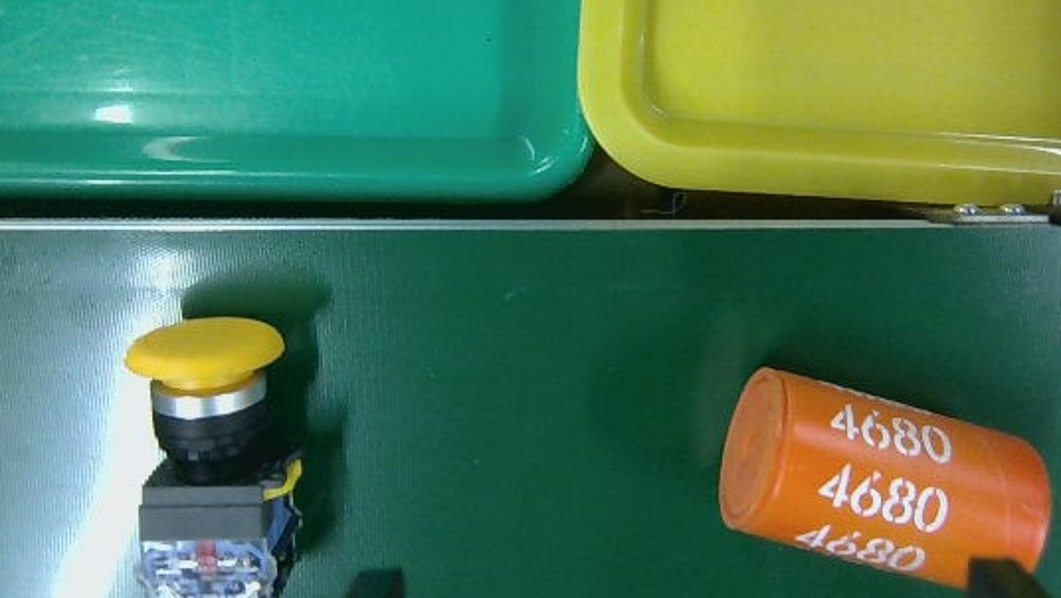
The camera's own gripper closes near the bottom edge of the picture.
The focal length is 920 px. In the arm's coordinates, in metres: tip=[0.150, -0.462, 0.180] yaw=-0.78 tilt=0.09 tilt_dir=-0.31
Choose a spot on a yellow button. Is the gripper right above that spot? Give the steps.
Yellow button: at (196, 355)
Where the gripper would land: (622, 419)
Gap right in the picture ≈ -0.112 m
Gap up in the picture ≈ 0.027 m
Picture right, in the arm's axes = (cos(yaw), sin(yaw)) = (cos(-0.78), sin(-0.78)) = (0.711, -0.703)
Picture up, in the arm's axes = (-sin(yaw), cos(yaw)) = (0.703, 0.711)
Move = gap right × picture right + gap up × picture up = -0.112 × (0.711, -0.703) + 0.027 × (0.703, 0.711) = (-0.061, 0.098) m
New position = tip + move = (0.150, -0.462) + (-0.061, 0.098) = (0.089, -0.364) m
Length of the move = √((-0.061)² + 0.098²) = 0.115 m
Lined up (within 0.02 m)? 0.115 ≥ 0.02, so no
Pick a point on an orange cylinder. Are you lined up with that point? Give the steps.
Orange cylinder: at (848, 474)
Where the gripper would land: (622, 419)
Gap right in the picture ≈ 0.056 m
Gap up in the picture ≈ -0.007 m
Picture right, in the arm's axes = (cos(yaw), sin(yaw)) = (cos(-0.78), sin(-0.78)) = (0.711, -0.703)
Picture up, in the arm's axes = (-sin(yaw), cos(yaw)) = (0.703, 0.711)
Move = gap right × picture right + gap up × picture up = 0.056 × (0.711, -0.703) + (-0.007) × (0.703, 0.711) = (0.035, -0.044) m
New position = tip + move = (0.150, -0.462) + (0.035, -0.044) = (0.185, -0.506) m
Length of the move = √(0.035² + (-0.044)²) = 0.056 m
Lined up (within 0.02 m)? 0.056 ≥ 0.02, so no
